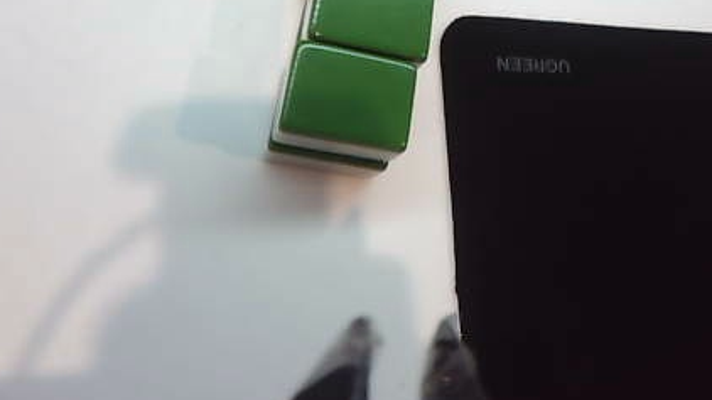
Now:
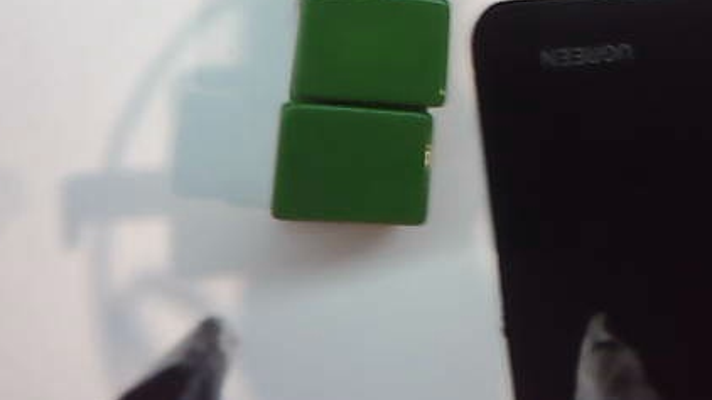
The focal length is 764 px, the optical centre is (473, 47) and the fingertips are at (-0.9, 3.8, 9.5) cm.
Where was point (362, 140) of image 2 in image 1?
[359, 77]
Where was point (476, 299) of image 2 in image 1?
[432, 258]
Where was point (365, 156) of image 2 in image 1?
[361, 89]
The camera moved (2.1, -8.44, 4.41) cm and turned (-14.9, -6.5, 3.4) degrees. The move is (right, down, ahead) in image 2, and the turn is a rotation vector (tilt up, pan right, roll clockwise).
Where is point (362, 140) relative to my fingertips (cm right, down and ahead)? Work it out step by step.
In image 1: (359, 77)
Lens distortion: small
With the camera's turn undone = (359, 77) rotated by (14.9, 6.5, -3.4) degrees = (441, -120)
Parallax in y = -120 - 140 = -260 px
Pixels from centre = -120 - 47 = -167 px
Depth = (focal length * move down - pixels from centre * move ahead) / parallax = (764 * (-8.44) - (-167) * 4.41) / (-260) = (-6448.16 - (-736.47)) / (-260) = -5711.69 / (-260) = 22.0 cm
Right of the camera = (x - centre x) * depth / focal length = (362 - 473) * 22.0 / 764 = -3.2 cm
Down from the camera = (y - centre y) * depth / focal length = (140 - 47) * 22.0 / 764 = 2.7 cm
Offset = (right, down, depth) - fingertips = (-3.2, 2.7, 22.0) - (-0.9, 3.8, 9.5) = (-2.3, -1.1, 12.5) cm
Is that point where the fingertips would close? no
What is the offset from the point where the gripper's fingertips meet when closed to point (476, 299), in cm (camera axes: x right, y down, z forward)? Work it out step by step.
In image 1: (432, 258)
Lens distortion: small
With the camera's turn undone = (432, 258) rotated by (14.9, 6.5, -3.4) degrees = (525, 54)
Parallax in y = 54 - 299 = -245 px
Pixels from centre = 54 - 47 = 7 px
Depth = (focal length * move down - pixels from centre * move ahead) / parallax = (764 * (-8.44) - 7 * 4.41) / (-245) = (-6448.16 - 30.87) / (-245) = -6479.03 / (-245) = 26.4 cm
Right of the camera = (x - centre x) * depth / focal length = (476 - 473) * 26.4 / 764 = 0.1 cm
Down from the camera = (y - centre y) * depth / focal length = (299 - 47) * 26.4 / 764 = 8.7 cm
Offset = (right, down, depth) - fingertips = (0.1, 8.7, 26.4) - (-0.9, 3.8, 9.5) = (1.0, 4.9, 16.9) cm
Is that point where the fingertips would close? no
